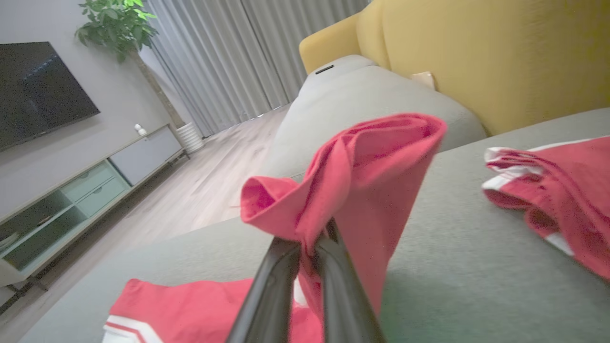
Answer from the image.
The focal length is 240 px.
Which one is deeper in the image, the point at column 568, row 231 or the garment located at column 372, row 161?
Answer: the point at column 568, row 231
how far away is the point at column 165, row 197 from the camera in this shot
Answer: 2066 mm
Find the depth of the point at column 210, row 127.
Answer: 3970 mm
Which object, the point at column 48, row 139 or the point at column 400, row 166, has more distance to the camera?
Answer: the point at column 48, row 139
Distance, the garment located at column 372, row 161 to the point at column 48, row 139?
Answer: 2862 mm
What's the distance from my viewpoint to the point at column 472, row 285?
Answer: 166 mm
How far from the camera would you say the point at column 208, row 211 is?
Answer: 1445 mm
